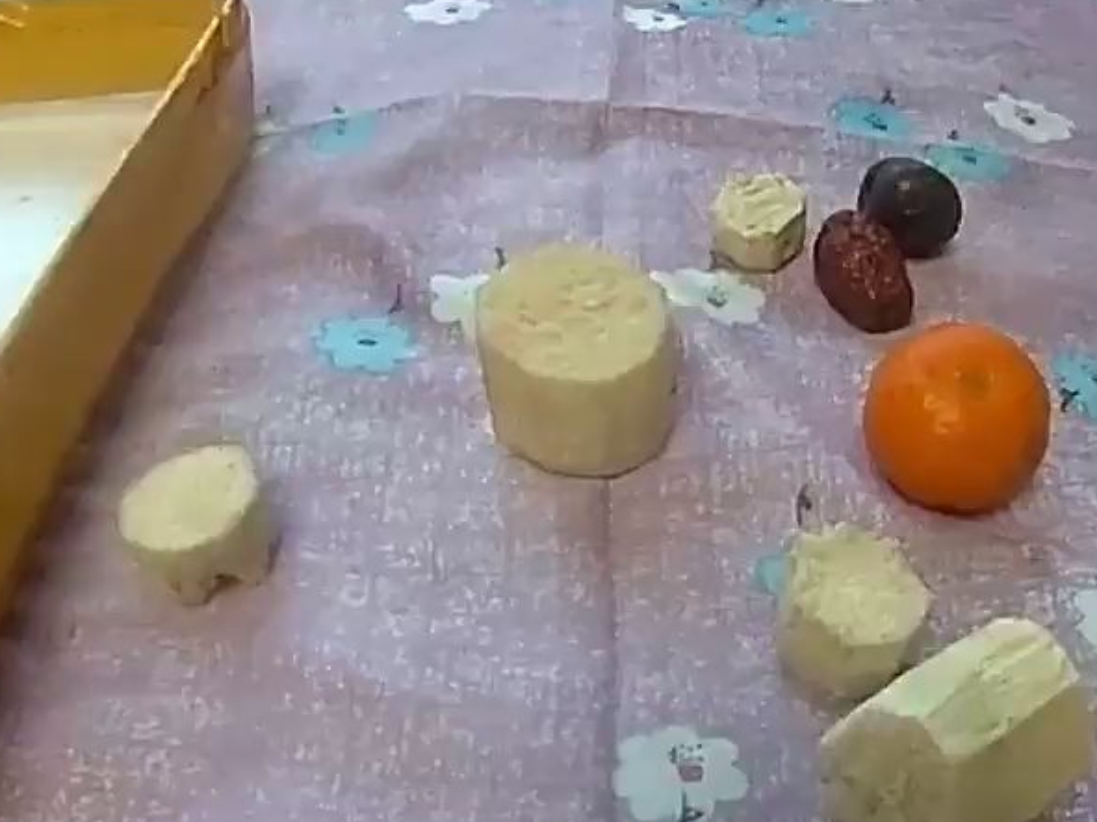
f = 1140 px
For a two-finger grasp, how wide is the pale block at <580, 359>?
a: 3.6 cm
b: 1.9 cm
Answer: a
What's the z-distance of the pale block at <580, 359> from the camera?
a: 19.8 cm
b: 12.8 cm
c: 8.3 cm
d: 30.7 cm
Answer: a
